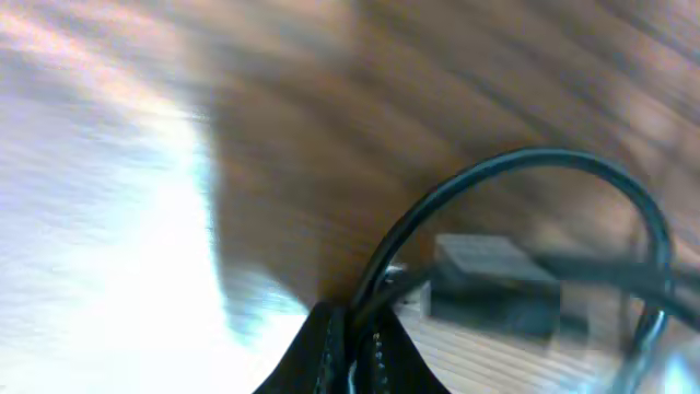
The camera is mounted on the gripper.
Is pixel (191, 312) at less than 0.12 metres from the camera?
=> yes
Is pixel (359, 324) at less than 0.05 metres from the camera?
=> no
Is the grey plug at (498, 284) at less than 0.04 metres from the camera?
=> no
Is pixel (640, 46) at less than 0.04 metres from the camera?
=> no
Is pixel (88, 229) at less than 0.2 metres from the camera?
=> yes
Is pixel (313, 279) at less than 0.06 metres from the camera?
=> no
